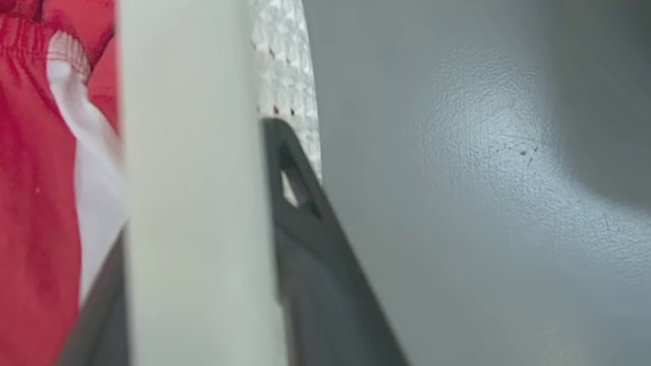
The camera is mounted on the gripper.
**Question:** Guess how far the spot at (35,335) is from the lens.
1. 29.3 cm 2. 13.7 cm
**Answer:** 2. 13.7 cm

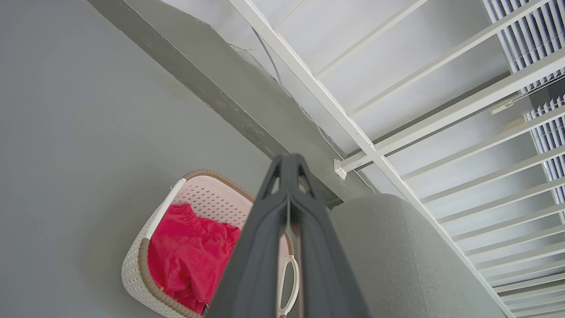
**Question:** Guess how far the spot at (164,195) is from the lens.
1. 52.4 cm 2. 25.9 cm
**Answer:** 1. 52.4 cm

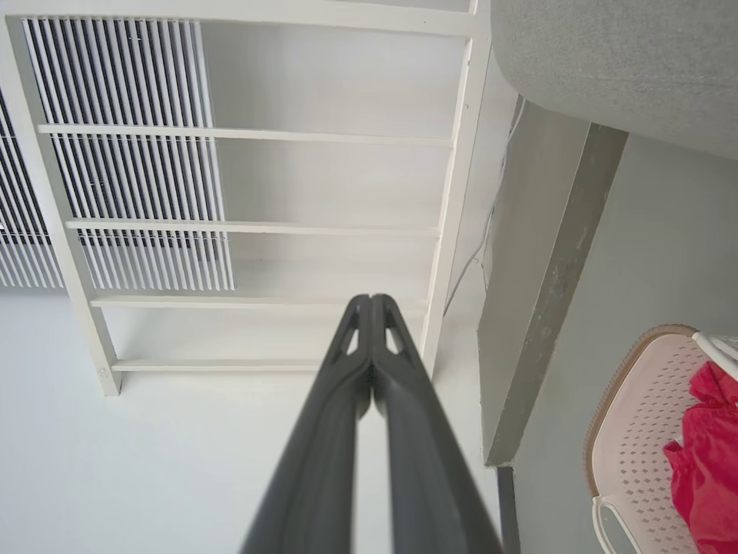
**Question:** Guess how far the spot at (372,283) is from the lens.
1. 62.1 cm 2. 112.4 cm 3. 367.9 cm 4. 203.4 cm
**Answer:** 2. 112.4 cm

